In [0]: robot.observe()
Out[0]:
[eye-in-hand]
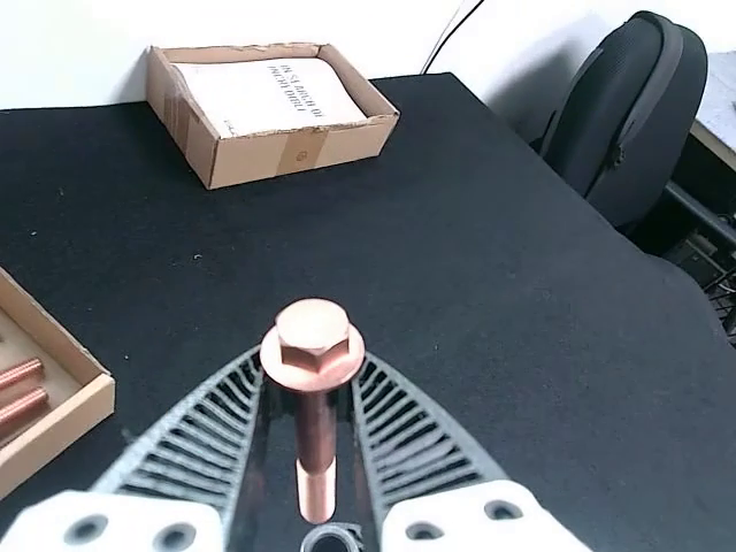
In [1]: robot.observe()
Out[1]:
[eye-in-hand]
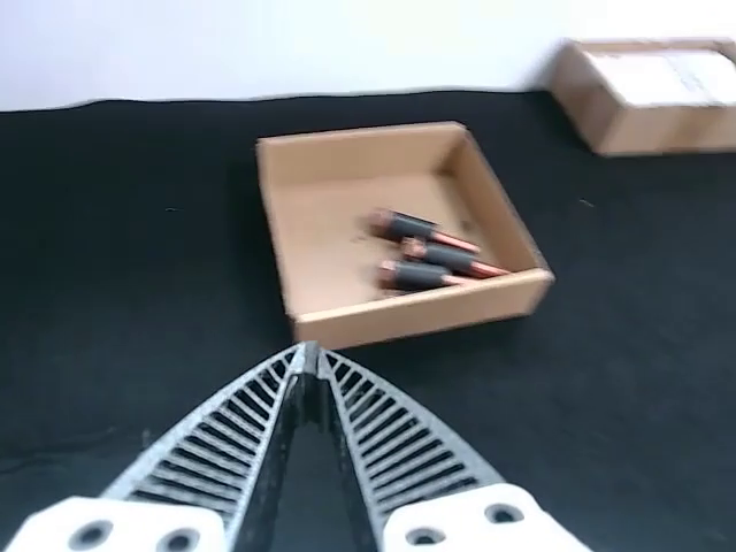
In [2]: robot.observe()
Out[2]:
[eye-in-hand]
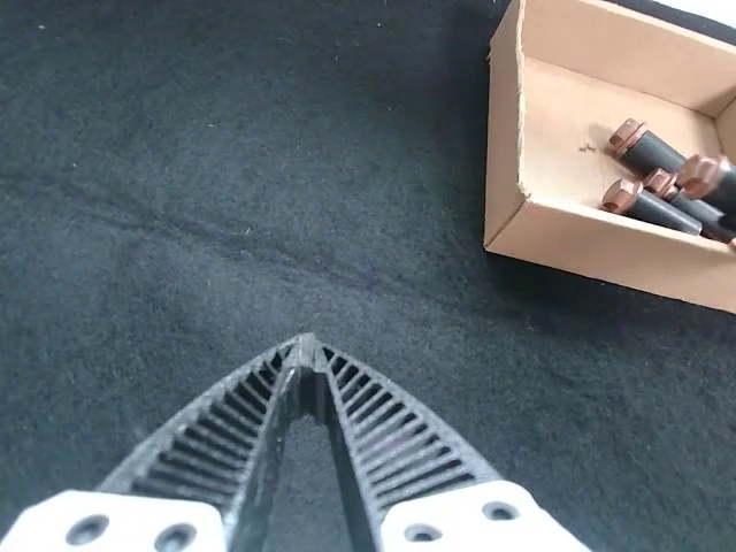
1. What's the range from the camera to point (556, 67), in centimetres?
Roughly 31.7 centimeters
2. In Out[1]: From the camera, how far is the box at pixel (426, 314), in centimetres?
Roughly 31.3 centimeters
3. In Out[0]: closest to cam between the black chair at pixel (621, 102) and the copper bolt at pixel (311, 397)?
The copper bolt
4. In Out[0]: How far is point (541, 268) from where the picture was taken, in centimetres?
Roughly 51.2 centimeters
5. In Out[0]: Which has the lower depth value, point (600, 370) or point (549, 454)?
Point (549, 454)
